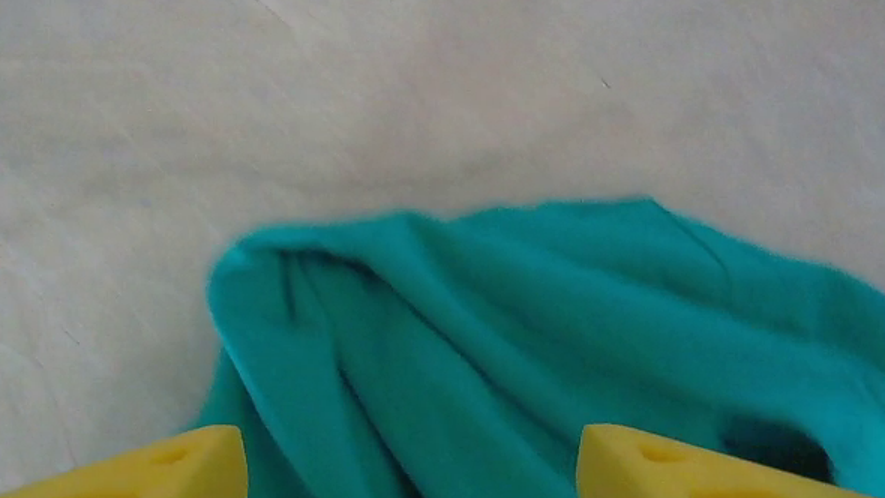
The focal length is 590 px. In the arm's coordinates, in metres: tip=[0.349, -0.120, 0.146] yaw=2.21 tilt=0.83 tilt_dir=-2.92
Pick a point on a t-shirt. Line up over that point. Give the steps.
T-shirt: pixel (506, 351)
Where the gripper would land: (290, 436)
Offset right in the picture ≈ 0.070 m
Offset up in the picture ≈ 0.025 m
Picture right, in the arm's axes = (cos(yaw), sin(yaw)) = (cos(2.21), sin(2.21)) = (-0.597, 0.803)
Picture up, in the arm's axes = (-sin(yaw), cos(yaw)) = (-0.803, -0.597)
Move = offset right × picture right + offset up × picture up = 0.070 × (-0.597, 0.803) + 0.025 × (-0.803, -0.597) = (-0.062, 0.041) m
Target = tip + move = (0.349, -0.120) + (-0.062, 0.041) = (0.287, -0.079) m
Length of the move = √((-0.062)² + 0.041²) = 0.074 m
Lined up to begin with (within 0.02 m)? 0.074 ≥ 0.02, so no
